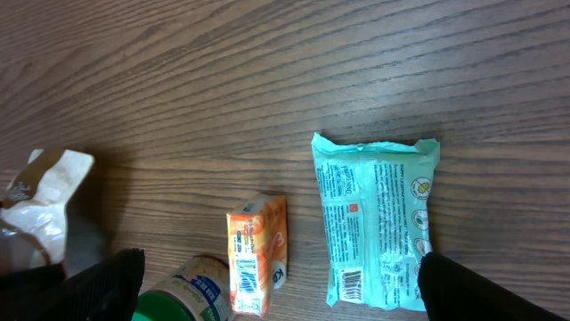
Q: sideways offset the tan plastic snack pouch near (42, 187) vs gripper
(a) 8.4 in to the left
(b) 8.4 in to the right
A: a
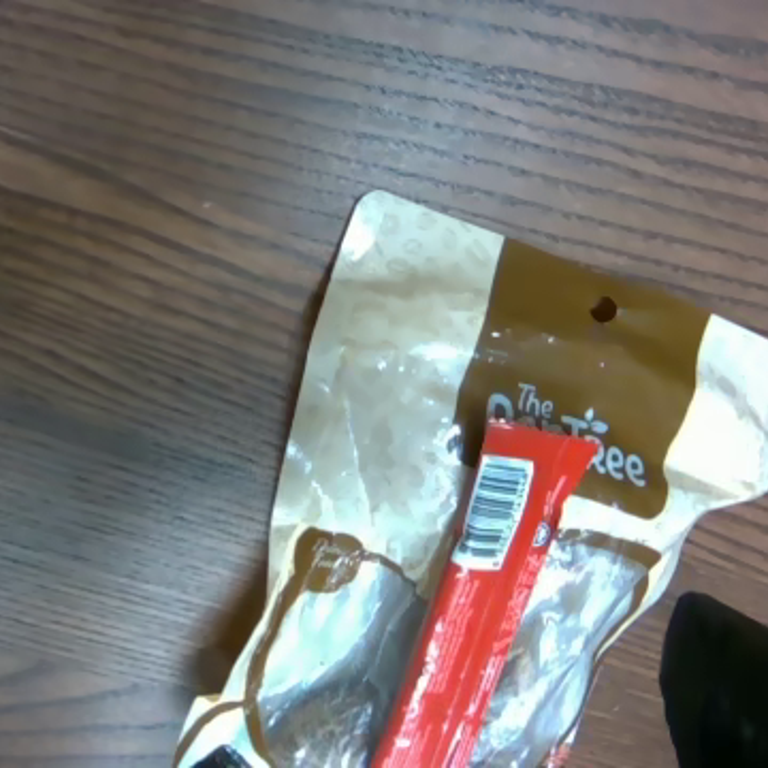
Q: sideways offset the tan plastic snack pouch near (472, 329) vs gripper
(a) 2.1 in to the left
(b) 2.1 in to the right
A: b
